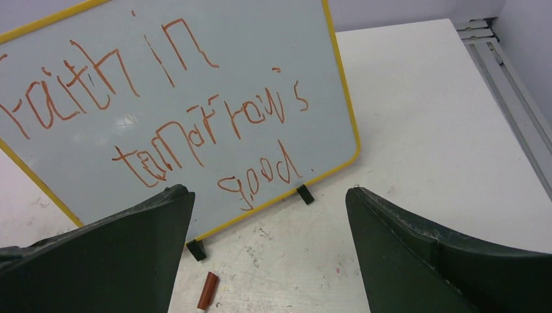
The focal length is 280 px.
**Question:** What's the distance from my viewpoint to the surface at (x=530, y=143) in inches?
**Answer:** about 15.3 inches

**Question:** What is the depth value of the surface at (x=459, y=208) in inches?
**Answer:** about 13.6 inches

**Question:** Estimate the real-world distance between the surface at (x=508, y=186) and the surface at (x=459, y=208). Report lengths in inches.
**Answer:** about 2.8 inches

